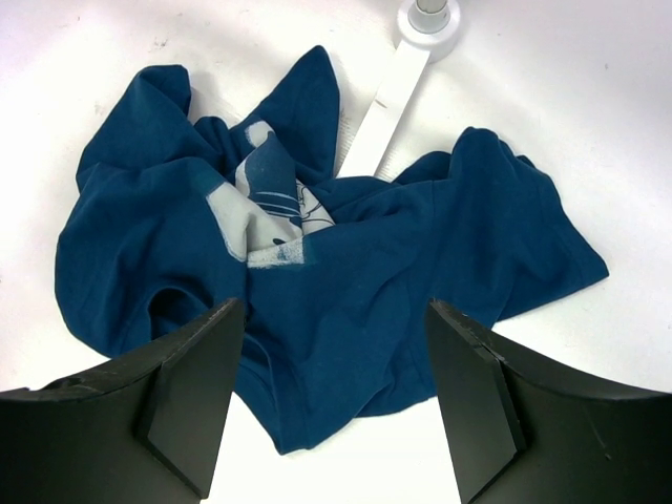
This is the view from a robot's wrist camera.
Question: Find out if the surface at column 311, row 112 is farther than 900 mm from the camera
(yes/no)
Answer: no

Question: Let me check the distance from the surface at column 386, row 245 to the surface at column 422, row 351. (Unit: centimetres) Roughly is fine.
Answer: 10

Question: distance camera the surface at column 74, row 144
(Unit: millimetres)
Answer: 396

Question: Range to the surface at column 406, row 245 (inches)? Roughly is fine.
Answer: 12

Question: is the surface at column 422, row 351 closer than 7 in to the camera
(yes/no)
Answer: no

